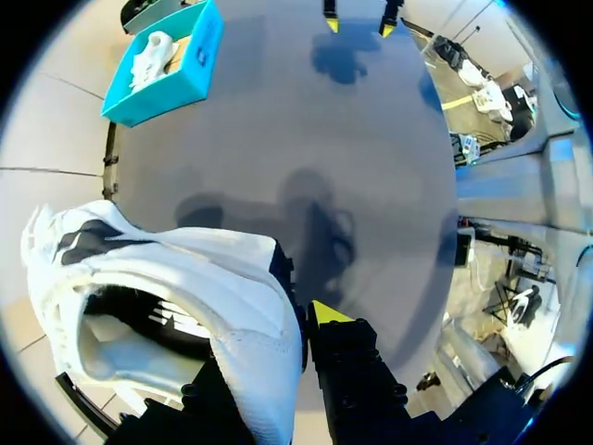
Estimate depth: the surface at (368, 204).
39.7 centimetres
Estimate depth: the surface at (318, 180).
39.6 centimetres
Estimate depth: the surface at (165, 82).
25.7 centimetres
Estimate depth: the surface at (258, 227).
40.7 centimetres
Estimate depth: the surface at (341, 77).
37.0 centimetres
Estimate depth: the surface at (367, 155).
38.8 centimetres
